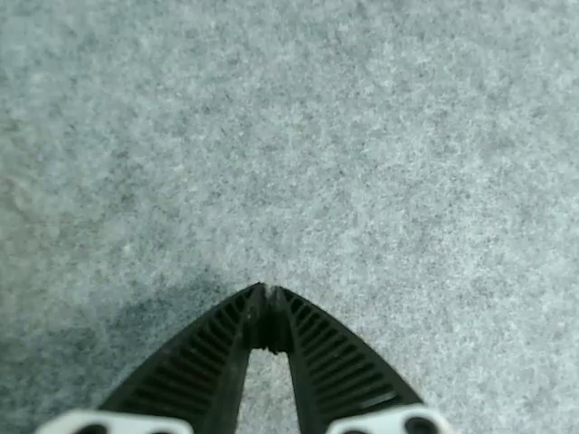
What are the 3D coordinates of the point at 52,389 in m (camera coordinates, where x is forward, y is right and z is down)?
(0.119, -0.073, 0.050)

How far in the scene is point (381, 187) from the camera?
0.157 m

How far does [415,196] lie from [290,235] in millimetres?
53

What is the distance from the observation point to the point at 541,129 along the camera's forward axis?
182 mm

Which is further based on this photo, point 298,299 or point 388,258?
point 388,258

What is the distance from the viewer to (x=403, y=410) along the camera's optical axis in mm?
76

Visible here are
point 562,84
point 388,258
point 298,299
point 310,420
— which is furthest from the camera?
point 562,84

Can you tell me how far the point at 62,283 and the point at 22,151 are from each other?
0.044 m

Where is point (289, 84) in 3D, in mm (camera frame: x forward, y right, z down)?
(155, -4, -51)

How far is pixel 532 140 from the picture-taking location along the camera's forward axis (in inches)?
7.08

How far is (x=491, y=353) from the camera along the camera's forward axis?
156 mm

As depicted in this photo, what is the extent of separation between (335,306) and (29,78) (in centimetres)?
12.7

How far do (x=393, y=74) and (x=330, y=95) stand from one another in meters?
0.030

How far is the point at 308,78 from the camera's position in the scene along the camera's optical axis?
158mm

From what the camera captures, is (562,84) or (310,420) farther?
(562,84)

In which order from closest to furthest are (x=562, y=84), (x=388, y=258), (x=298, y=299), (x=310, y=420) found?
(x=310, y=420) < (x=298, y=299) < (x=388, y=258) < (x=562, y=84)

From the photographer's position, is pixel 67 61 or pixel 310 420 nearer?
pixel 310 420

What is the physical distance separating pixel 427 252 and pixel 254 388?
0.080 metres

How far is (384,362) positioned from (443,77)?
131 millimetres

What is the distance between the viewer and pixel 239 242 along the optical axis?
14.0cm

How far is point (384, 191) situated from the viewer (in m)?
0.157

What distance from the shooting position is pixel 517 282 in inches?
6.50

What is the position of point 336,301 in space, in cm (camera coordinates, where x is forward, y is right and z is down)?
(14.5, 1.3, 3.0)
